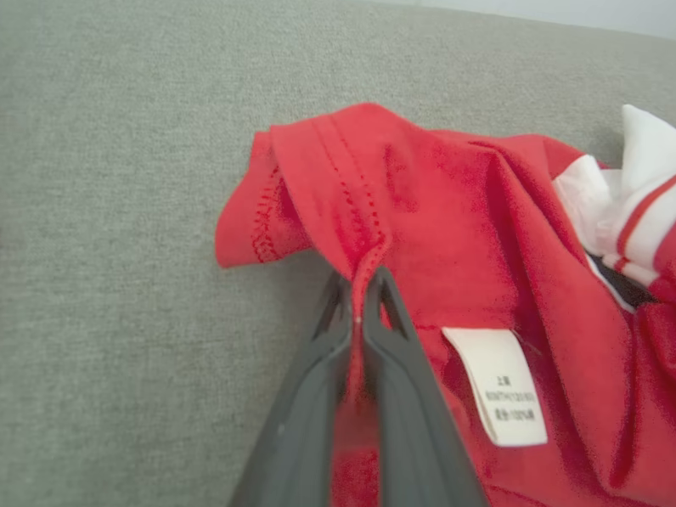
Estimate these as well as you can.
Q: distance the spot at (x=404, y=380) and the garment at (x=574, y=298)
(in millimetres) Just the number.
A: 73
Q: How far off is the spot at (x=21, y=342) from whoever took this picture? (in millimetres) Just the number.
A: 119
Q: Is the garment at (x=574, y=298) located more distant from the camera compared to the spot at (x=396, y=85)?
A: no
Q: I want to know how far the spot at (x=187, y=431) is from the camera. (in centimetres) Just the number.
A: 11.4
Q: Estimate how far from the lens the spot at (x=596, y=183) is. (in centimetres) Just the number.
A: 14.4
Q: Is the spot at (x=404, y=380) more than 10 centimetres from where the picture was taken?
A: no
